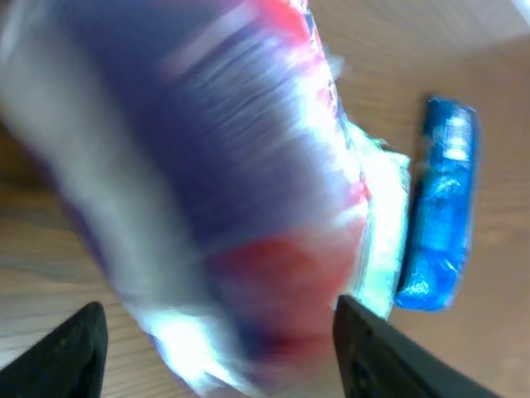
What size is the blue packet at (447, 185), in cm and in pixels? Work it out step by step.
Actual size ≈ 18.7 cm
Opposite edges: (426, 310), (461, 104)
Size in pixels = sqrt((461 - 426)^2 + (310 - 104)^2) = 209 px
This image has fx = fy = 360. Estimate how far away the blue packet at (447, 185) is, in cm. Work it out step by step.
Depth = focal length * actual size / size in pixels = 360 * 18.7 / 209 = 32.2 cm
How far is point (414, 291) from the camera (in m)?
0.30
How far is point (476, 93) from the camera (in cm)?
43.0
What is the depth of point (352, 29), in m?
0.27
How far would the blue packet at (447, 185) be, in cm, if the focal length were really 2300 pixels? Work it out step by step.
Depth = focal length * actual size / size in pixels = 2300 * 18.7 / 209 = 205.8 cm
